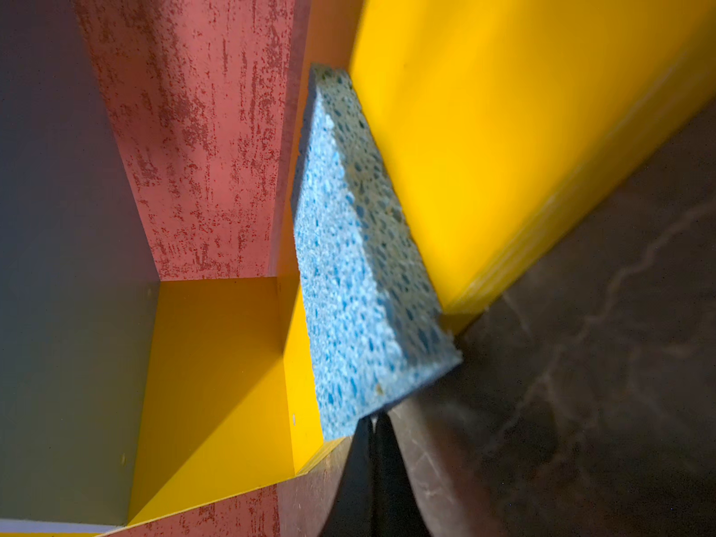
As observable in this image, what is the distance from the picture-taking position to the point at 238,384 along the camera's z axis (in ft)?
0.969

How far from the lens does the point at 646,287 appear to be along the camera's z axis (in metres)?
0.043

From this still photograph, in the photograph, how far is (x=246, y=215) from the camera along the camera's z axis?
20.73 inches

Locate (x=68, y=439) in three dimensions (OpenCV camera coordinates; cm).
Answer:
(-14.0, 7.7, 15.3)

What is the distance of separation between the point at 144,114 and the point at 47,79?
254 millimetres

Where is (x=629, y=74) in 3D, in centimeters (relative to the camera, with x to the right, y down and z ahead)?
(3.4, -2.2, 3.5)

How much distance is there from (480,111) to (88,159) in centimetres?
22.6

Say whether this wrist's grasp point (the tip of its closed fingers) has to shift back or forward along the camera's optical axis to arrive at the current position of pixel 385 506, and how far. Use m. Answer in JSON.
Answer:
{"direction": "back", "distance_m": 0.034}

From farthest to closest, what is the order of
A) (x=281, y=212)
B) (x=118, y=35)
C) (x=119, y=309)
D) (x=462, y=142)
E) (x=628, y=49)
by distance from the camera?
(x=281, y=212) > (x=118, y=35) > (x=119, y=309) > (x=462, y=142) > (x=628, y=49)

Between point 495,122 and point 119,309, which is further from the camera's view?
point 119,309

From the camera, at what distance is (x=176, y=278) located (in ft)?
1.997

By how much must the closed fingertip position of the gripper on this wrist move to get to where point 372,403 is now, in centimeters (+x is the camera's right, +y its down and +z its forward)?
(-0.1, -1.7, -2.0)

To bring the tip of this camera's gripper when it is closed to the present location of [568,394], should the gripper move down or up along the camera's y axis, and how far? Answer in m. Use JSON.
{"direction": "up", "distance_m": 0.027}

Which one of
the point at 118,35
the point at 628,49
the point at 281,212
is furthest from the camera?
the point at 281,212

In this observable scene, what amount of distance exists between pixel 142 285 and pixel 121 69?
0.736ft

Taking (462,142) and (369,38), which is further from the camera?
(369,38)

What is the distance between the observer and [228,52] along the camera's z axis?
33.5 cm

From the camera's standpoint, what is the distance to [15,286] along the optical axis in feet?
0.400

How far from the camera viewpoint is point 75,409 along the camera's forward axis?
161 mm

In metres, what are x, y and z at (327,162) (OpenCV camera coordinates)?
(-0.010, -0.033, 0.100)

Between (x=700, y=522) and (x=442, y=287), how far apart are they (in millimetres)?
49

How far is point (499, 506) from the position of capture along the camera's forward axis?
0.071 metres

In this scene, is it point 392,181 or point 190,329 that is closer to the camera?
point 392,181

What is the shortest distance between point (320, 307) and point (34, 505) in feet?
0.453

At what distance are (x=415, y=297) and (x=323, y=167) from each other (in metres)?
0.058

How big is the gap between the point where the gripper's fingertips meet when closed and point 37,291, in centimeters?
15.2

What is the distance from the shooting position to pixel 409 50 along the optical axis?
0.079 meters
